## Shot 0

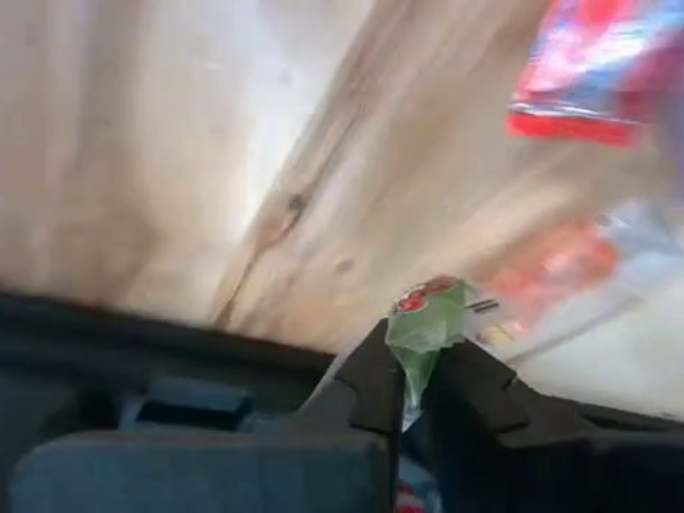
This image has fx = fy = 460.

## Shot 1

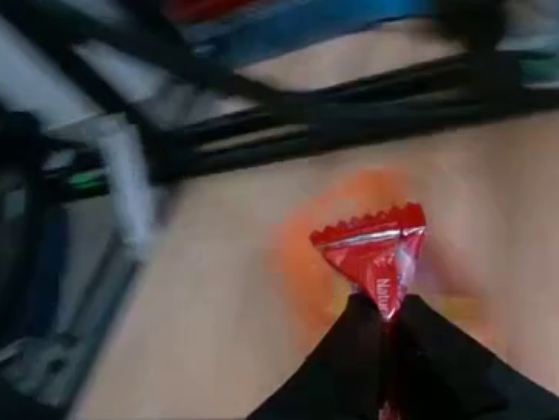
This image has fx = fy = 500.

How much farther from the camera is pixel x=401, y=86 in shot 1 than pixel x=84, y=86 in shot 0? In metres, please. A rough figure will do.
0.34 m
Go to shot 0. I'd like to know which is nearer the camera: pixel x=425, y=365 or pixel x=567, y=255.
pixel x=425, y=365
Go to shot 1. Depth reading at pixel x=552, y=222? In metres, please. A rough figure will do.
0.30 m
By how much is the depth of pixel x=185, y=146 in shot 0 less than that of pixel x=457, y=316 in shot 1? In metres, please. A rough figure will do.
0.20 m
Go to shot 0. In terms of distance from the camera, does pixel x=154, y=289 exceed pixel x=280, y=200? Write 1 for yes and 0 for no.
1
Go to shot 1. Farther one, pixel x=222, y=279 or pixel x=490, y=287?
pixel x=222, y=279
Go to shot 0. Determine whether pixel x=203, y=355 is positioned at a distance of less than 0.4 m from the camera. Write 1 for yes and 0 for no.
1
